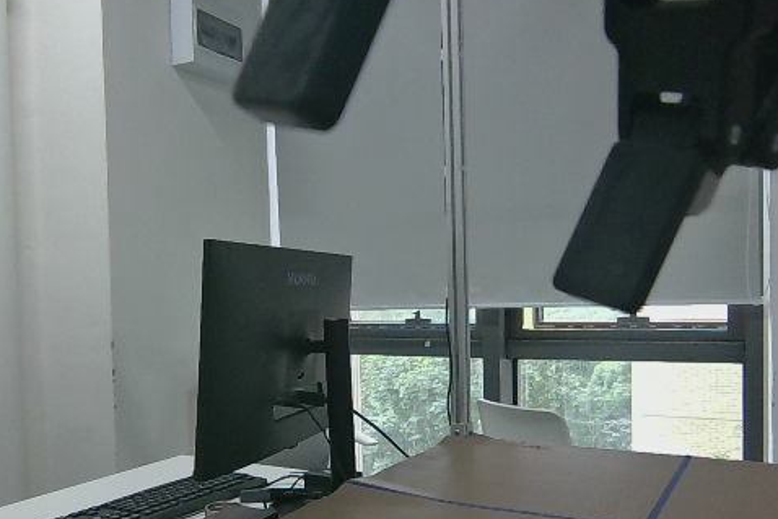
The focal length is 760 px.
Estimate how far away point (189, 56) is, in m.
2.484
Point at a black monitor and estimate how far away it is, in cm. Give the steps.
Location: (274, 389)
Edge pixels: (275, 452), (284, 247)
Span in pixels = √((284 − 275)² + (452 − 247)²) = 205 px
Actual span ≈ 31.4 cm
Distance = focal length × actual span / span in pixels = 760 × 31.4 / 205 = 116.4 cm
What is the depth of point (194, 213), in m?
2.580
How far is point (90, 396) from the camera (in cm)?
230.7
